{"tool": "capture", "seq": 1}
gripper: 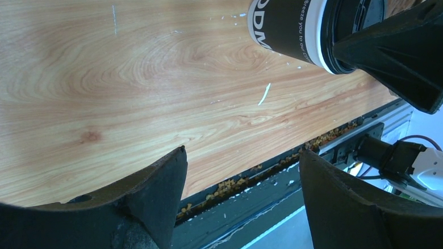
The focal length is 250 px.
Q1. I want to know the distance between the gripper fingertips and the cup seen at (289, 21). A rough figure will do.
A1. 139 millimeters in a straight line.

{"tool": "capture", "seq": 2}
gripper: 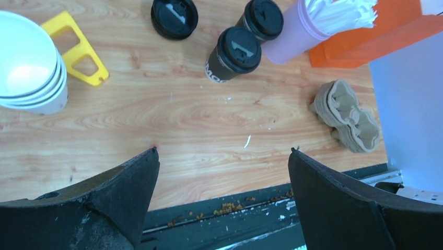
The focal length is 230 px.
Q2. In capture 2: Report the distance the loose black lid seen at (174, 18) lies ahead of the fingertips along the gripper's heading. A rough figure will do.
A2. 375 millimeters or so.

